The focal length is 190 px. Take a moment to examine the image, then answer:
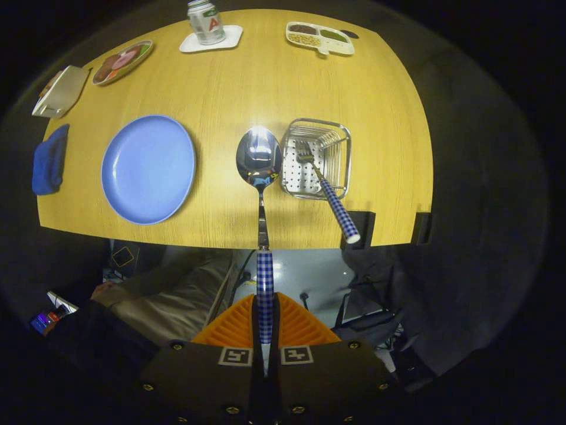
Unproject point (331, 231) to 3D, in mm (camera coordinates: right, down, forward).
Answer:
(86, 37, 335)

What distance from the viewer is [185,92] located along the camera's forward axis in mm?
257

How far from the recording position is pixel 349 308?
3.908 ft

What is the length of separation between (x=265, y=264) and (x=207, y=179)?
0.22m

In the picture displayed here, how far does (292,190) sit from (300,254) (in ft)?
3.01

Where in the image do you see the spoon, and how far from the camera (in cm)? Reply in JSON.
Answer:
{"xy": [259, 177], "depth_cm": 16.0}

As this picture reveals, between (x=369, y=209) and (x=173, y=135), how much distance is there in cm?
37.4

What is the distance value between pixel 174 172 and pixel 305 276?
3.651 feet

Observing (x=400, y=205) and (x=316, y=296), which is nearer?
(x=400, y=205)

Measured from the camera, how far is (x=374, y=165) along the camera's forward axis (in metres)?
0.32

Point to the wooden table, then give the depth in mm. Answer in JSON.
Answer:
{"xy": [239, 88], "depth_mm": 267}

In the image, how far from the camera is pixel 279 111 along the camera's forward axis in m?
0.28

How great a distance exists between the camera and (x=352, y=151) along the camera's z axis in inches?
12.09

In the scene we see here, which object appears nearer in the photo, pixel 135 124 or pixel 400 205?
pixel 135 124

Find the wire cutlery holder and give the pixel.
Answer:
[320,158]

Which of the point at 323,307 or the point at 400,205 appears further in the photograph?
the point at 323,307

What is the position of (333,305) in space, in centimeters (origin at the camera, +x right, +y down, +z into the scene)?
(39.3, 77.9, 124.4)

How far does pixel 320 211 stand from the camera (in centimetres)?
32.3

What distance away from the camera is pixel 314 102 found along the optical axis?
0.930 feet

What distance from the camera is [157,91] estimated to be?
0.25 metres
